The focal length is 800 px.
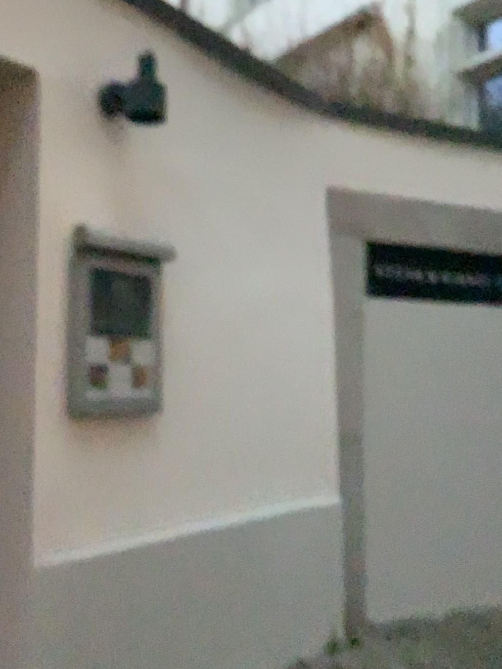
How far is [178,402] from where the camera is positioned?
113 inches

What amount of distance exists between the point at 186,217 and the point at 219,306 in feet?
1.22

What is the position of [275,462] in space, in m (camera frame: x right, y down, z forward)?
(0.10, 0.53, 3.34)

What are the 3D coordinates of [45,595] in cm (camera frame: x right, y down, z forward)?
(-61, 77, 237)

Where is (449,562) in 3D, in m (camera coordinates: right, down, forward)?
(1.01, 1.16, 4.12)

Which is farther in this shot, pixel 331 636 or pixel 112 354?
pixel 331 636

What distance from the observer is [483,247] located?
4.34 m

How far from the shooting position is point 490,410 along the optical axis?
4299mm

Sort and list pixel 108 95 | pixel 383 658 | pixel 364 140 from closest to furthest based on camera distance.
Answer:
pixel 108 95 < pixel 383 658 < pixel 364 140

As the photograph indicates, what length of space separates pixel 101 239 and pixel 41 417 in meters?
0.59

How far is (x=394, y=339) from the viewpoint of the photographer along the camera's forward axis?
403 centimetres

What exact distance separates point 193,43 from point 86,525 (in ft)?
5.97

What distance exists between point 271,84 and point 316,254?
798mm

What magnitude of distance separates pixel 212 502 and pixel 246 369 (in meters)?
0.54

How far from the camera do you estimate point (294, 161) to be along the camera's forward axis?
3650 mm

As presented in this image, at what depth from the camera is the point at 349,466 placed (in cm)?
380

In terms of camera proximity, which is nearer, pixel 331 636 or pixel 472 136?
pixel 331 636

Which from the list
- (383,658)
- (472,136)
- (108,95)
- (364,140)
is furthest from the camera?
(472,136)

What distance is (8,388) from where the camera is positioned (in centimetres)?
245

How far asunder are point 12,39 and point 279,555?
2.16 metres

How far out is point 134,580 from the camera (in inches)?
103

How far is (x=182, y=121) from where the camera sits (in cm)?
299

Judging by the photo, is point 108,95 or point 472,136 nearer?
point 108,95
